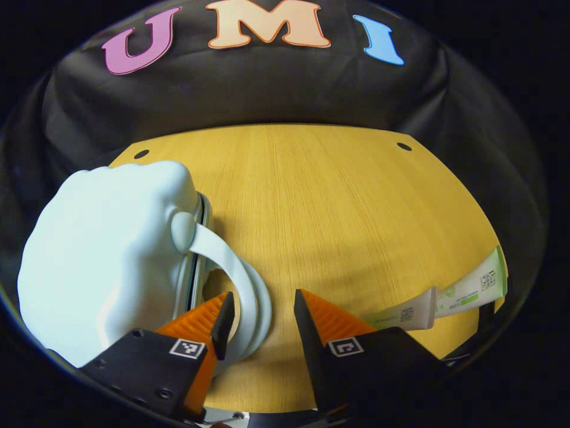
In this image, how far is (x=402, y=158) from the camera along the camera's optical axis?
1.460 ft

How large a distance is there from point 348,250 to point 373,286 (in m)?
0.068

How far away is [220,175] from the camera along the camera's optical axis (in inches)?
14.17

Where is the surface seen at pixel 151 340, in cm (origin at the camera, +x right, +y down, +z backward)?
(-6.0, 6.9, -5.3)

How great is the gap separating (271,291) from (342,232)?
14.1 centimetres

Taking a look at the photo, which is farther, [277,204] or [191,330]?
[277,204]

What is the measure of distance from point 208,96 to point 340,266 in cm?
59.3

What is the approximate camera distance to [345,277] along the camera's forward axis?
0.224 meters

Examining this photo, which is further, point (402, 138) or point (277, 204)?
point (402, 138)

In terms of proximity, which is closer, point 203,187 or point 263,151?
point 203,187

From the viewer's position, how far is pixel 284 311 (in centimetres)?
19.2

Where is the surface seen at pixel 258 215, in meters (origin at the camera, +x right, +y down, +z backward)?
(-0.041, 0.003, -0.291)

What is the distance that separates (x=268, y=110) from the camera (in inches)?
19.96

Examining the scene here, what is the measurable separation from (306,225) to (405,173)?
322mm

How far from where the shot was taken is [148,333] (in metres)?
0.057

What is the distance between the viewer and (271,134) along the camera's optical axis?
0.496 metres

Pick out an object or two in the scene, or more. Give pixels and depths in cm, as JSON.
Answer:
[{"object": "wooden table", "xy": [335, 196], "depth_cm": 32.5}]

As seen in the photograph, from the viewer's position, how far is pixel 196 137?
496 mm
